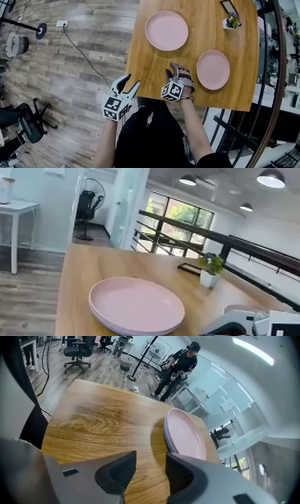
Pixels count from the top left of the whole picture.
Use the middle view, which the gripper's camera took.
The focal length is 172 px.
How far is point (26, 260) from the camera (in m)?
1.993
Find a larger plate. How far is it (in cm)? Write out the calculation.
Location: (138, 306)
Edges: (90, 293), (181, 323)
Span in pixels = √((181 − 90)² + (323 − 293)²) = 96 px
Real span ≈ 24.3 cm
Depth = focal length × real span ÷ span in pixels = 172 × 24.3 ÷ 96 = 43.5 cm
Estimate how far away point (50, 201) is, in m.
2.260
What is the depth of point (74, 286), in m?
0.478
